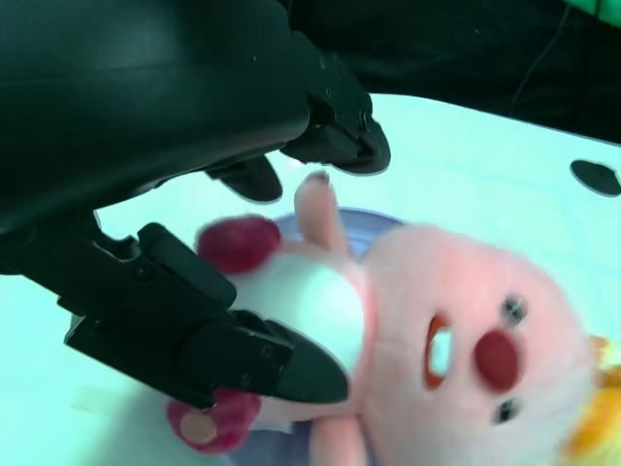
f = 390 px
closer to camera: point x=569, y=120 or point x=293, y=381?
Answer: Point x=293, y=381.
how far away is point x=438, y=314 from the camera in this shot
In cm, please.
Answer: 16.1 cm.
Is point x=150, y=15 more distant from the camera than 10 cm?
Answer: No.
distance from camera to point x=406, y=122? In cm, please.
Answer: 42.8 cm.
I'd like the distance from the camera to point x=359, y=244. In cm, please.
Answer: 29.6 cm.
how far apart point x=569, y=120 and point x=438, y=314
In cm, please.
Answer: 74.6 cm.
camera to point x=484, y=221 distance pls
In cm, please.
Answer: 35.0 cm.
